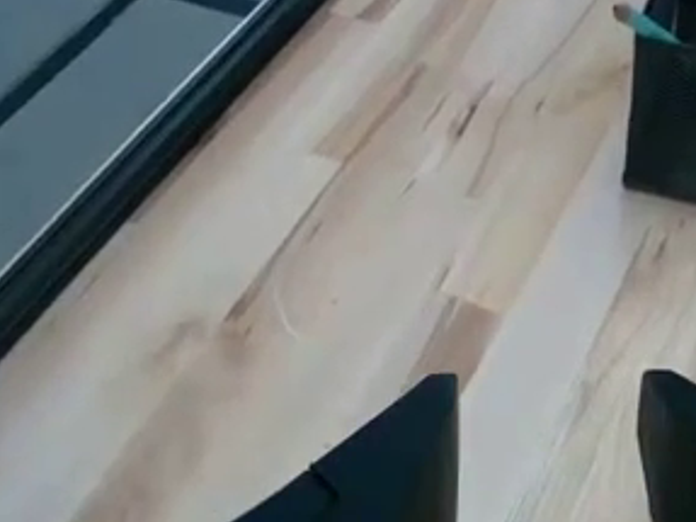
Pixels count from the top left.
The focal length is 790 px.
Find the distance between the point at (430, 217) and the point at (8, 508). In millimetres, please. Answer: 242 mm.
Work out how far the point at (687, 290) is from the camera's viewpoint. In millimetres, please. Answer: 358 mm.
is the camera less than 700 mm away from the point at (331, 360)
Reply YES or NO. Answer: YES.
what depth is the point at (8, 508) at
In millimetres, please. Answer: 382 mm.
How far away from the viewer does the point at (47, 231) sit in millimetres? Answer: 460 mm.
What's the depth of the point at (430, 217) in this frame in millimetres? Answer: 424 mm.
